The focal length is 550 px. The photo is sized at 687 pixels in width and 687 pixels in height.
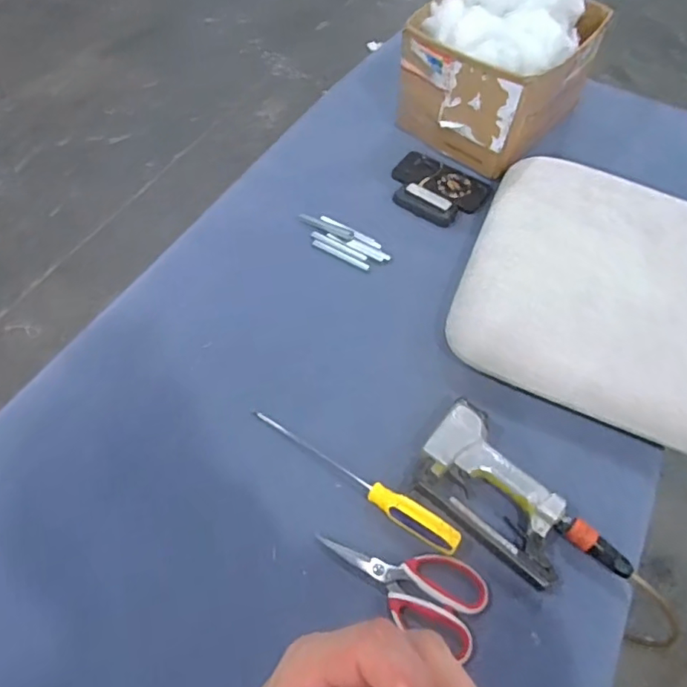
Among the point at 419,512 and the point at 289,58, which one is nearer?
the point at 419,512

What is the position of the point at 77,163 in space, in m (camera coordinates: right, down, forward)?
(-1.015, -0.689, 2.036)

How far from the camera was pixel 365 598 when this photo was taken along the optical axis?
23.84 inches

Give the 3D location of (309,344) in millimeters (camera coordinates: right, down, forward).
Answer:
(-48, 0, 777)

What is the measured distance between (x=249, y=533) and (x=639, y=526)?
476 mm

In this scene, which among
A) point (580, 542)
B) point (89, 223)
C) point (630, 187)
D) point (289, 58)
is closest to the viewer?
point (580, 542)

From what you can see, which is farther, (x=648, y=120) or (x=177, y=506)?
(x=648, y=120)

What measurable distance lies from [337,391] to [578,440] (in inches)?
12.42

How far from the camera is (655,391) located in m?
0.705

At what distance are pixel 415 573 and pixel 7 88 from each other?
255.6cm

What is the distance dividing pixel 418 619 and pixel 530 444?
0.258m

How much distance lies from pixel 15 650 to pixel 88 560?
0.098 m

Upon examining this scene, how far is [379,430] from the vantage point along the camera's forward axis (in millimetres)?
709

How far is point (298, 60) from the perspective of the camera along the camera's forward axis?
234.8 cm

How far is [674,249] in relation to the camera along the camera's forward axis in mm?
815

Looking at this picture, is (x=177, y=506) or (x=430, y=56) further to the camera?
(x=430, y=56)

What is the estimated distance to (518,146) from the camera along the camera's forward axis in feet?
3.070

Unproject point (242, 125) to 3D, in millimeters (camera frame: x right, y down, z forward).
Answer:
(-401, -868, 2123)

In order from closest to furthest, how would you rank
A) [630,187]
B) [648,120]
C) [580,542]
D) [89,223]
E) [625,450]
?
[580,542]
[625,450]
[630,187]
[648,120]
[89,223]

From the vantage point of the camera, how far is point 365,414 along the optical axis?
2.370ft

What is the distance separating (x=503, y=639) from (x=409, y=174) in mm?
693

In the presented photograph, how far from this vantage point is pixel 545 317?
742 millimetres

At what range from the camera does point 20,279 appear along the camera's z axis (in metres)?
1.774
